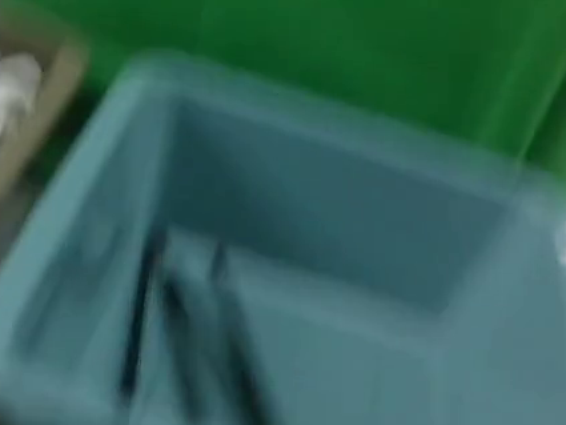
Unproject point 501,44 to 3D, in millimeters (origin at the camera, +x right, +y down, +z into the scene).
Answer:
(101, -79, 593)

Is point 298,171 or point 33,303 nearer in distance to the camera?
point 33,303

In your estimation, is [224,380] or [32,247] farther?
[224,380]

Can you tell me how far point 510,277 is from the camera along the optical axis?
0.617 meters

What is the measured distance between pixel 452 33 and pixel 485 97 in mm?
37

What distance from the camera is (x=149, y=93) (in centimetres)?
58.8

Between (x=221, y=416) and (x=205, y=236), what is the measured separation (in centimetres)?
13.2

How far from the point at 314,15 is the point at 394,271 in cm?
13.9

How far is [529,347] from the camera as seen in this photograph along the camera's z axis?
0.566 m

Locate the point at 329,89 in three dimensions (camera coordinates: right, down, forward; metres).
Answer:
(0.023, -0.062, 0.619)

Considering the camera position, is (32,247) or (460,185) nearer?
(32,247)

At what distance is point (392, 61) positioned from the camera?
0.606 m

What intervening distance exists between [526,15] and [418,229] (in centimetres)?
11.6

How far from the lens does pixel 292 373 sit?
23.01 inches

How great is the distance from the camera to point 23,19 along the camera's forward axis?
599 millimetres

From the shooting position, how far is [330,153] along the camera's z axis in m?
0.611

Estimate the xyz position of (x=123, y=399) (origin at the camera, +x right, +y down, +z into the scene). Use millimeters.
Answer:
(-70, 82, 525)

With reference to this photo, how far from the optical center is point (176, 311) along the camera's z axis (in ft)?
1.956

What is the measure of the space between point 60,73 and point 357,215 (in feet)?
0.552

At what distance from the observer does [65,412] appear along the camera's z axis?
366 millimetres

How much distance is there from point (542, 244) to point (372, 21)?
0.439 feet
